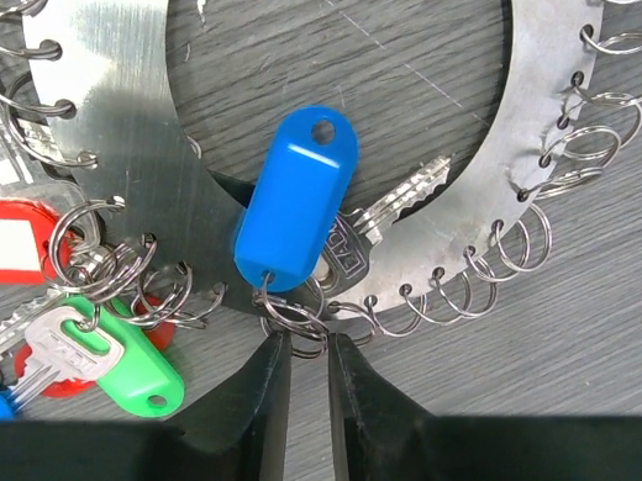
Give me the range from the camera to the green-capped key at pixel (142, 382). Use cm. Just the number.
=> 14.9
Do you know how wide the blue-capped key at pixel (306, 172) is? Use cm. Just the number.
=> 2.1
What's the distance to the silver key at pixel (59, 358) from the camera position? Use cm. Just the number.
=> 14.0
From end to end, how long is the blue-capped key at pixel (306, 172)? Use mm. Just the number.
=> 48
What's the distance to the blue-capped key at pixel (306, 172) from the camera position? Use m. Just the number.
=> 0.117
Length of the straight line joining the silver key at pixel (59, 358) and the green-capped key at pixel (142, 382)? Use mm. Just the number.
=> 25
